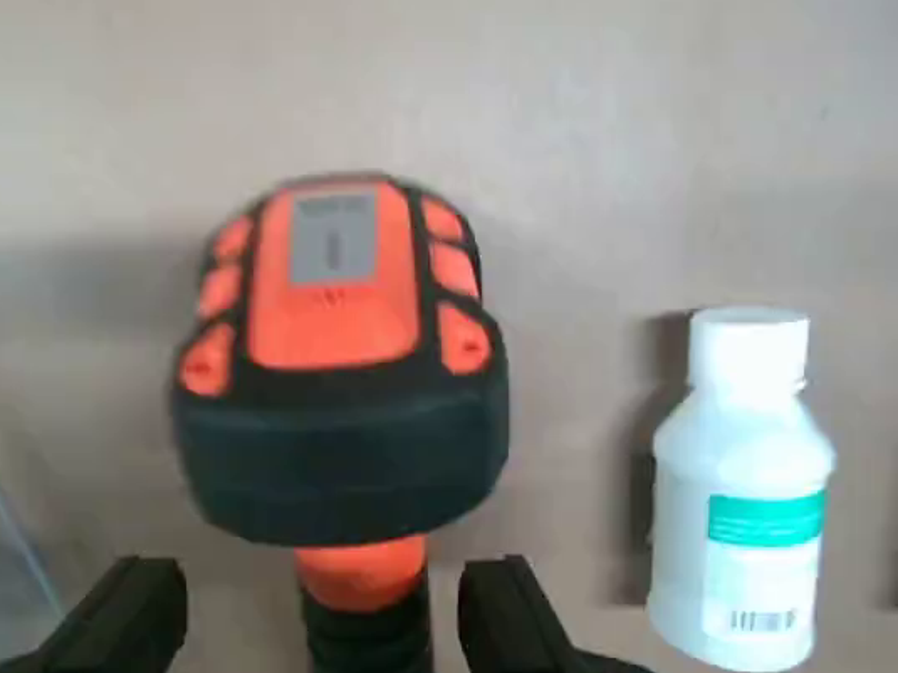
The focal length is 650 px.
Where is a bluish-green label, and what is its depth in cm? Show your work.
Position in the image: (751, 522)
Edge pixels: (708, 523), (822, 517)
Size in pixels = √((822 - 708)² + (523 - 517)²) = 114 px
Physical size ≈ 3.0 cm
Distance from the camera = focal length × physical size / size in pixels = 650 × 3.0 / 114 = 17.1 cm
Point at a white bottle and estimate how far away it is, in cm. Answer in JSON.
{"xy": [742, 455], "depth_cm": 17.3}
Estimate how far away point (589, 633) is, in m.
0.231
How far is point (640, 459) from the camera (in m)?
0.214
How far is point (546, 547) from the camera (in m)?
0.222
